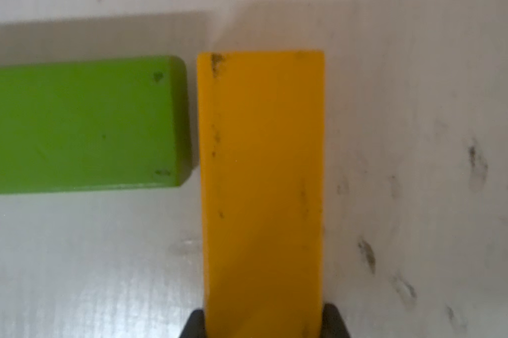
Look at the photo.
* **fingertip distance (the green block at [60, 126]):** 7.2 centimeters
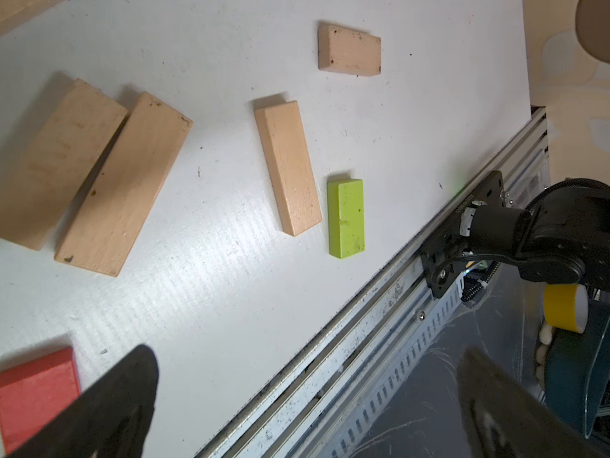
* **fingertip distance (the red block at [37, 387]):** 14.1 centimeters
